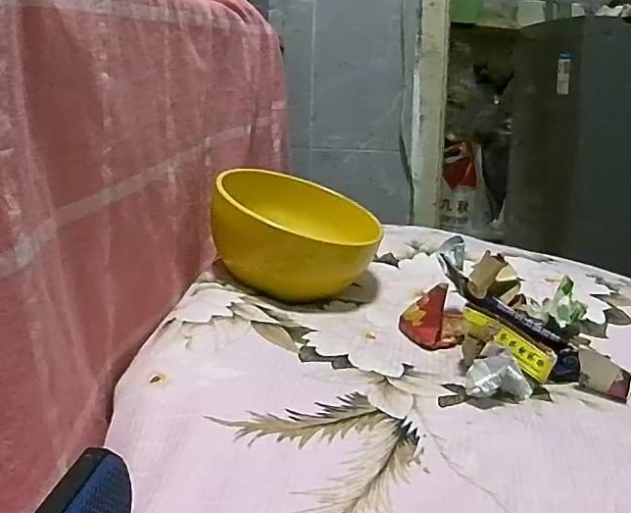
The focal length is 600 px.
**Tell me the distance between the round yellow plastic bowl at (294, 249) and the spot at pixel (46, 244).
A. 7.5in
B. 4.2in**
A

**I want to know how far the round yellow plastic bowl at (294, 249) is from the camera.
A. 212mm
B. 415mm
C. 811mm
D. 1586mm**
B

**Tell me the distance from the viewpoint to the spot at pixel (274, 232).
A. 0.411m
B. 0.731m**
A

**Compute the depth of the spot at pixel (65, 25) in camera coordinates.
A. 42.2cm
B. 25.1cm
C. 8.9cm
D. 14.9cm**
B

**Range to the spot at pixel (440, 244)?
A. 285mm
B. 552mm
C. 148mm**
B

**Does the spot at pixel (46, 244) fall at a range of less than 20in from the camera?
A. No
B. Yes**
B

